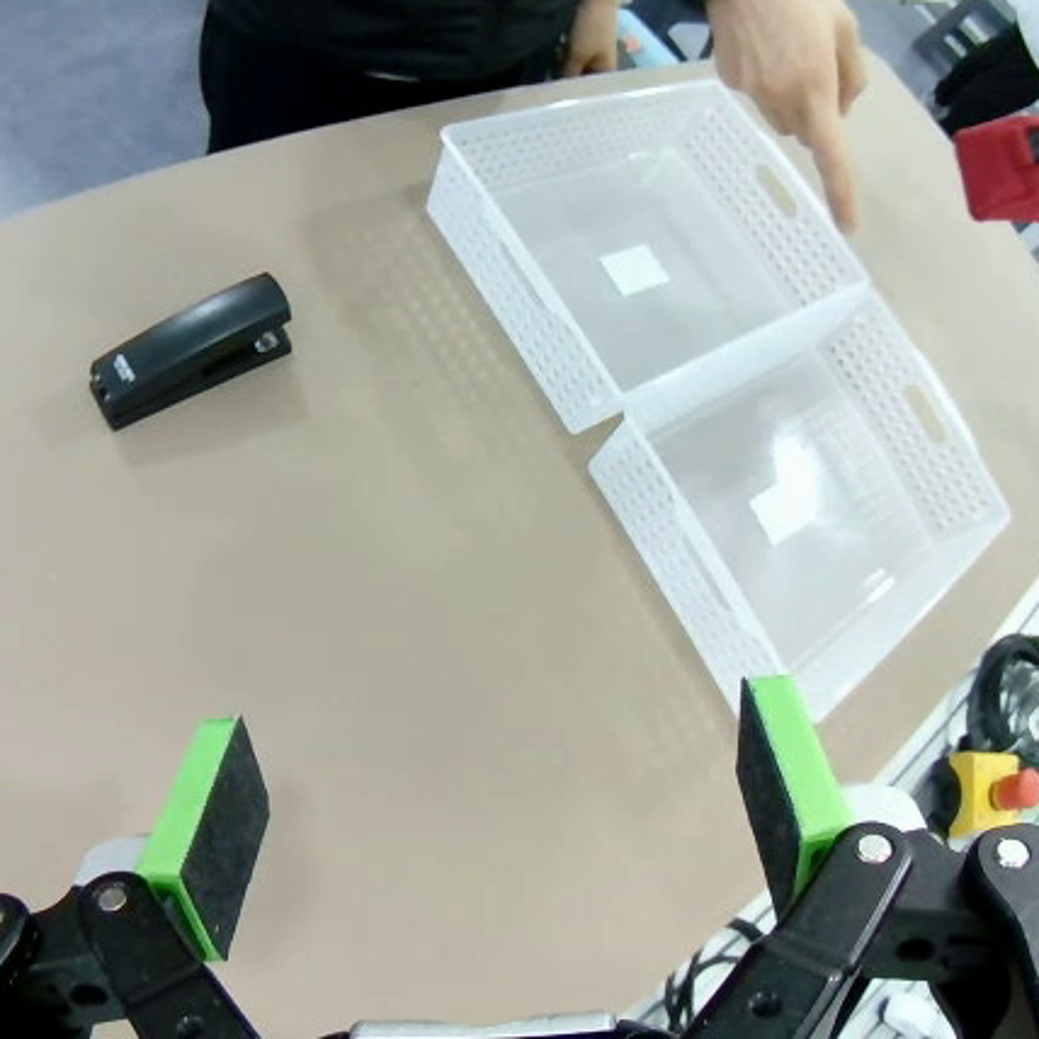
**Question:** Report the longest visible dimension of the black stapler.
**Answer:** Around 11.7 cm long.

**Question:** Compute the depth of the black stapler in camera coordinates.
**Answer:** Close to 46.7 cm.

